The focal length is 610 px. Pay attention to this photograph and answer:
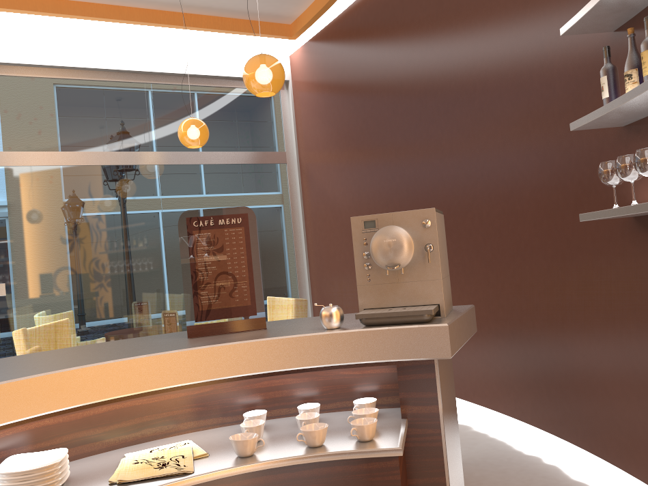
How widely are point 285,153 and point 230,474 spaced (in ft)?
19.9

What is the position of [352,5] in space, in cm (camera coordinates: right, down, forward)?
(28, -235, 598)

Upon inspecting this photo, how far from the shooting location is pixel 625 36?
8.92 feet

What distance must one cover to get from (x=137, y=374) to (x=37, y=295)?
493 centimetres

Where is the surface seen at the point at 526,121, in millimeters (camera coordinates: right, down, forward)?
(1245, -746, 3727)

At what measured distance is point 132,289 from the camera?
6.40 metres

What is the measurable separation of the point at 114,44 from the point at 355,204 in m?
3.06

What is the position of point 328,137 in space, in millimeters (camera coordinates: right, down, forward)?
(45, -1157, 6642)

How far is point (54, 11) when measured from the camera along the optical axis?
5724 millimetres

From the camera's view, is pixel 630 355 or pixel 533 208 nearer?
pixel 630 355

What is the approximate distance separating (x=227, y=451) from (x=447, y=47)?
12.4ft

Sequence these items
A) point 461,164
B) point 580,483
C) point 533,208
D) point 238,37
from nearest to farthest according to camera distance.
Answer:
point 580,483 < point 533,208 < point 461,164 < point 238,37

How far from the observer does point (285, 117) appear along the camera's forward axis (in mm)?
7361

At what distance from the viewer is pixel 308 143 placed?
23.2 feet

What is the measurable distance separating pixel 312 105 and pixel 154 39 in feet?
6.09

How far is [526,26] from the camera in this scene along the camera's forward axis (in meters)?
3.63

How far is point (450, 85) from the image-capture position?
460cm

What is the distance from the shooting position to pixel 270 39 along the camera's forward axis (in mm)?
6954

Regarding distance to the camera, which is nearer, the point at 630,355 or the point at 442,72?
the point at 630,355

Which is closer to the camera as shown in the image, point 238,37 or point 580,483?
point 580,483

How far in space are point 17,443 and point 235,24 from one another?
5771 millimetres

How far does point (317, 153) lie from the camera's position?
6881 mm

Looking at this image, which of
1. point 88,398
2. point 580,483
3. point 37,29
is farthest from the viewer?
point 37,29
